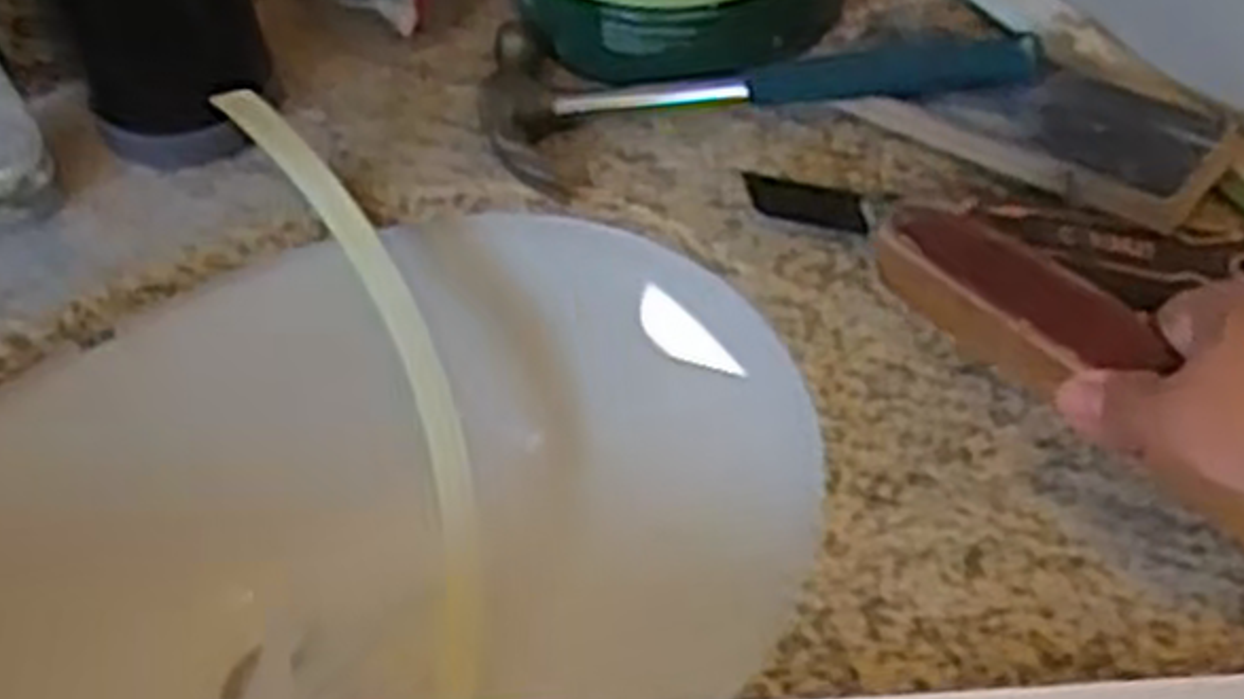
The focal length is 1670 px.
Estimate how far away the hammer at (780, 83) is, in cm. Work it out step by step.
Edge pixels: (495, 62), (1037, 76)
True size parallel to the image plane ~ 24.4 cm
Size in the image = sqrt((1037 - 495)**2 + (76 - 62)**2) = 542 px
Distance from the camera = focal length * true size / size in the image = 1670 * 24.4 / 542 = 75.2 cm
